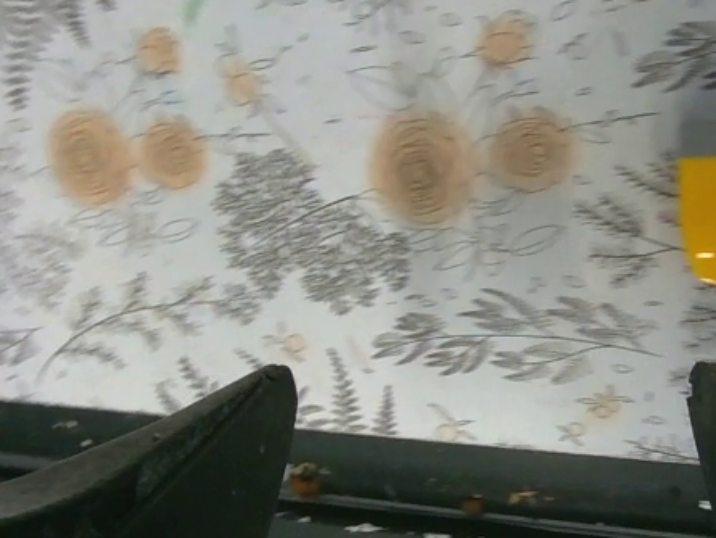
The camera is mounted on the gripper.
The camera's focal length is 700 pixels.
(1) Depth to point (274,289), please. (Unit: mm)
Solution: I'd say 296 millimeters.
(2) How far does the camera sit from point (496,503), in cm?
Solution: 27.6 centimeters or so.
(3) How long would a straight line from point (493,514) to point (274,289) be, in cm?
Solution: Approximately 12.9 centimeters.
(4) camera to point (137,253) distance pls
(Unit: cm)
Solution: Approximately 32.0 centimeters.
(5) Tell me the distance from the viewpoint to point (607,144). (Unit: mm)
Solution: Depth: 230 millimeters.
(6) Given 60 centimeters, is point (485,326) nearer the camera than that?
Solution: yes
